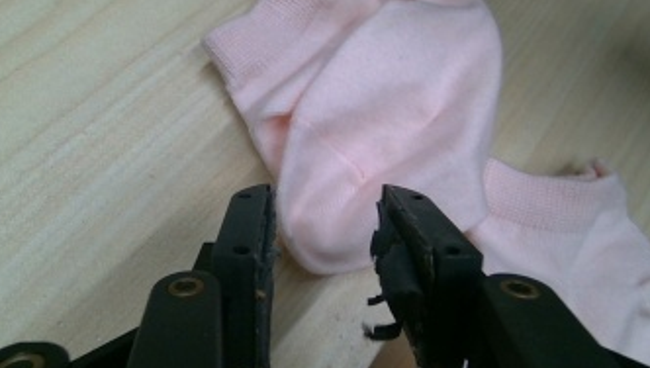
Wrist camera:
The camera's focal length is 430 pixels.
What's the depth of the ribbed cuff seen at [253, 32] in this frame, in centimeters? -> 14.3
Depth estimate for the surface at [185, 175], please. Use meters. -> 0.124
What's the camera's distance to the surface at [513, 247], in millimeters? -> 149
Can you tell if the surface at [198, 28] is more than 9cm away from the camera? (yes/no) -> Yes.
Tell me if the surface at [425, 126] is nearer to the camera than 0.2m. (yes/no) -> Yes.
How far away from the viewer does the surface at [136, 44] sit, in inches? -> 5.2
